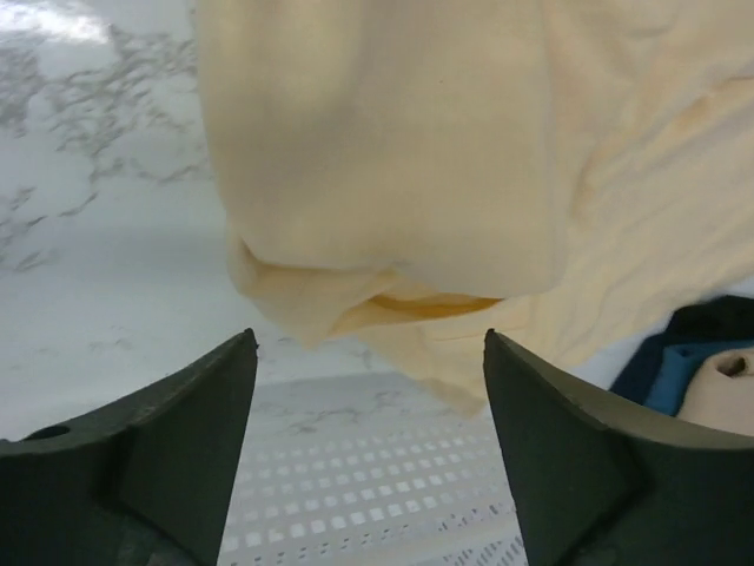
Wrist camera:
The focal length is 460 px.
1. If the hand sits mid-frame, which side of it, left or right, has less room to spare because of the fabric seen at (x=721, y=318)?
Right
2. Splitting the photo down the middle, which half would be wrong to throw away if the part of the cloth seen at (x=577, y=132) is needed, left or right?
Right
